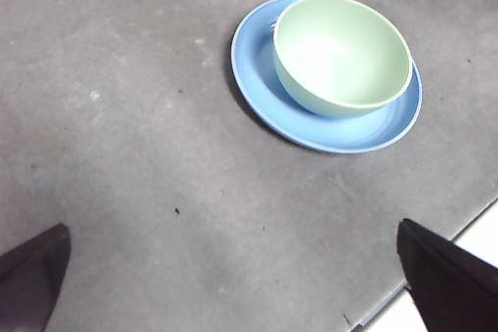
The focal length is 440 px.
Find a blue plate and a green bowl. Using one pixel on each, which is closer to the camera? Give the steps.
Blue plate: pixel (370, 132), depth ≈ 43.8 cm
Green bowl: pixel (342, 59), depth ≈ 48.5 cm
Depths: 43.8 < 48.5
Closer to the camera: blue plate
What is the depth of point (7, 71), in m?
0.41
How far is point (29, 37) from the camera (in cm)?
43.6
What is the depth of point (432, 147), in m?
0.45
